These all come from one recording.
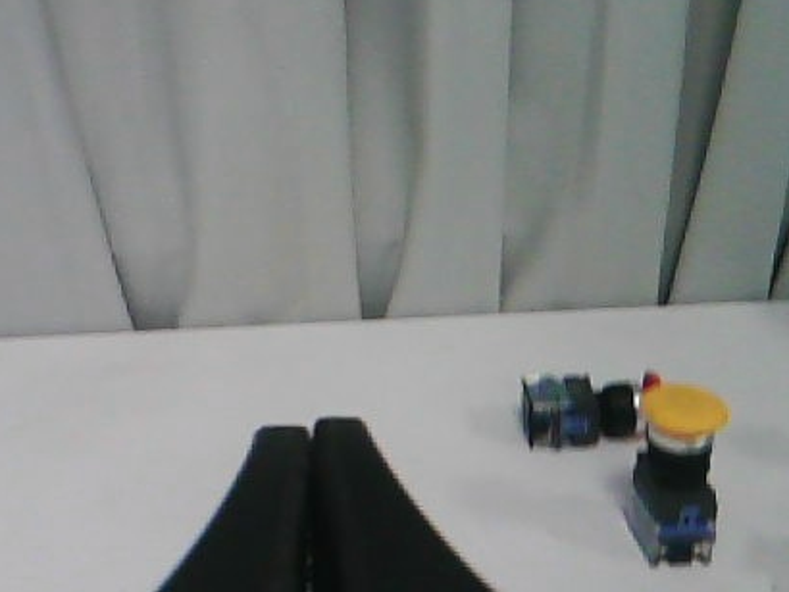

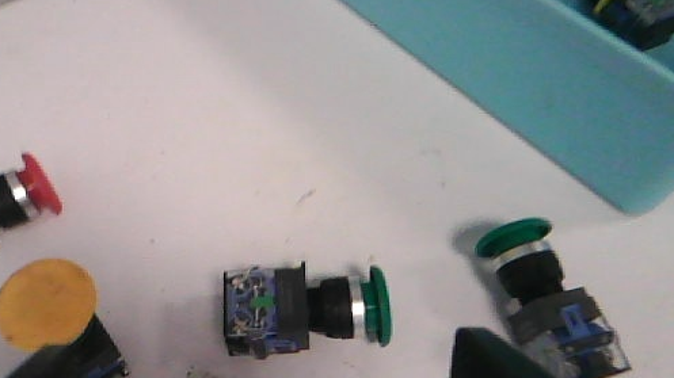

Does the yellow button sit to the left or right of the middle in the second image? Left.
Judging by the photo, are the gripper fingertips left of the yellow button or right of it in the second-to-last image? Left.
